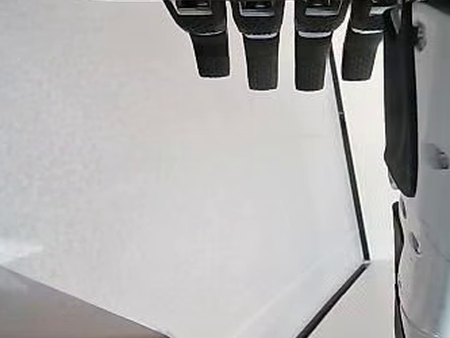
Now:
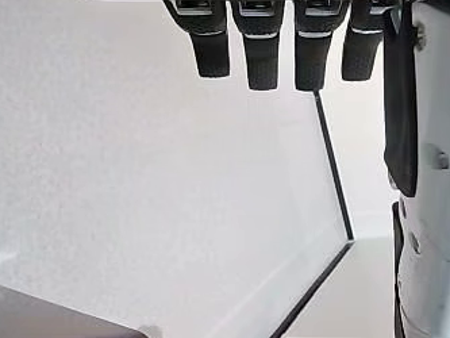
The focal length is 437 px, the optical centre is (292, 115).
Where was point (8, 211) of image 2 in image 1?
[38, 204]
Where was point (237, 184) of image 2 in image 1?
[258, 194]
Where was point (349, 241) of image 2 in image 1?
[365, 261]
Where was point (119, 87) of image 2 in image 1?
[152, 89]
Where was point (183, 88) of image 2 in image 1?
[212, 95]
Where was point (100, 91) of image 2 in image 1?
[134, 92]
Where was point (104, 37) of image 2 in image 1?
[142, 39]
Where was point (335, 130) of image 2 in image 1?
[357, 147]
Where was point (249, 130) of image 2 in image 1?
[273, 141]
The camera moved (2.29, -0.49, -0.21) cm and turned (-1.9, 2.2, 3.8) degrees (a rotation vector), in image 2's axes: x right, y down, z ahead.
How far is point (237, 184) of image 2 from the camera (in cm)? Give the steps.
Same point in image 1: (258, 194)
Lens distortion: small
Corrected for the turn = (258, 194) rotated by (1.9, -2.2, -3.8) degrees = (246, 182)
Disparity in x = 246 - 237 = 9 px, too small to triangulate
Depth: about 106.1 cm
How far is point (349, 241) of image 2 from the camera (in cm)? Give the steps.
Same point in image 1: (365, 261)
Lens distortion: small
Corrected for the turn = (365, 261) rotated by (1.9, -2.2, -3.8) degrees = (356, 240)
Disparity in x = 356 - 349 = 7 px, too small to triangulate
Depth: about 153.6 cm
